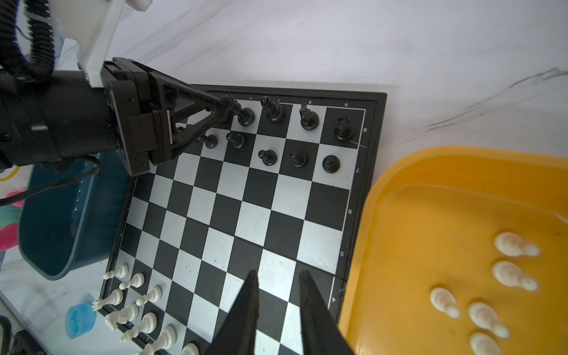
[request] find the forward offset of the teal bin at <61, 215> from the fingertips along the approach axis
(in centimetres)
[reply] 21.5 centimetres
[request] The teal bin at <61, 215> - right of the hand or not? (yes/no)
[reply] No
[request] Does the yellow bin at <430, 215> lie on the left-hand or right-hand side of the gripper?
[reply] Right
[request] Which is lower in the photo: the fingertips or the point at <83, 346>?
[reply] The point at <83, 346>
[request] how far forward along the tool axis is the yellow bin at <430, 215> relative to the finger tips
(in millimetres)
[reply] 70 millimetres
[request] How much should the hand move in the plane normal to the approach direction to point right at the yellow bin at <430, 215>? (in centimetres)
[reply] Right: 13.3 centimetres / down: 2.2 centimetres
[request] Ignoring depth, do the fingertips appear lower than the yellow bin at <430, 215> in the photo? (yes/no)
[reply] Yes
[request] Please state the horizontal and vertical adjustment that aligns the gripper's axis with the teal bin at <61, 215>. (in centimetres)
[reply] Left: 37.0 centimetres / down: 13.8 centimetres
